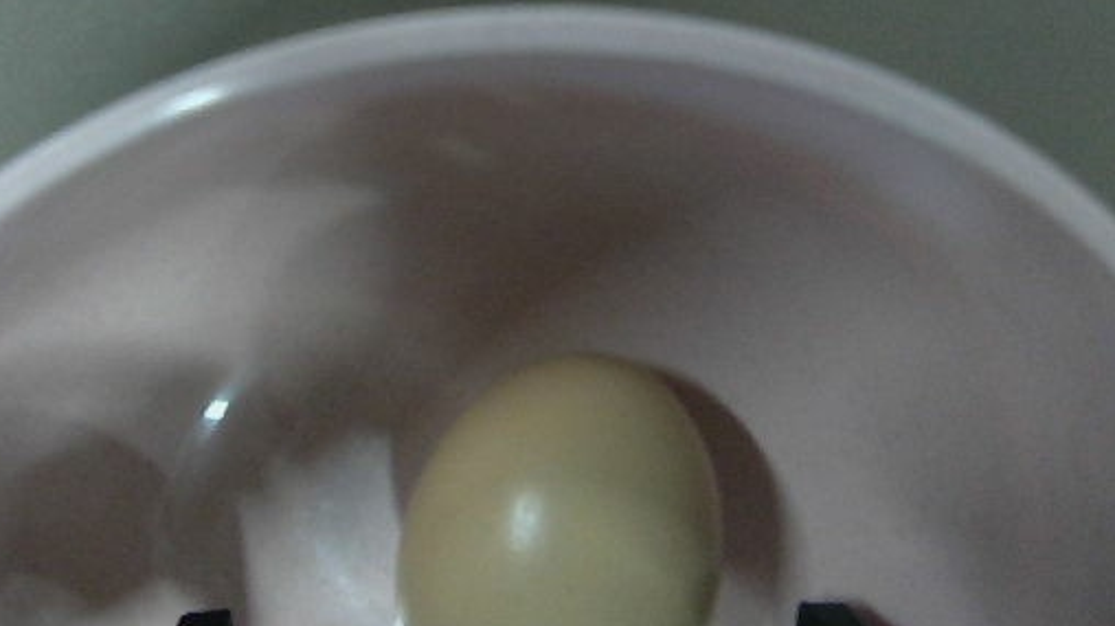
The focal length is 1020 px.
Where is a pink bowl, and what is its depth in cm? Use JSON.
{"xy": [49, 211], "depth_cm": 13.6}
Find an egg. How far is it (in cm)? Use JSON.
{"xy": [558, 563], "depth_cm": 12.4}
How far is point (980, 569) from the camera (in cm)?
13.6
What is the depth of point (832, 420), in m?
0.149
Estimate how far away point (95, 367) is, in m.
0.144
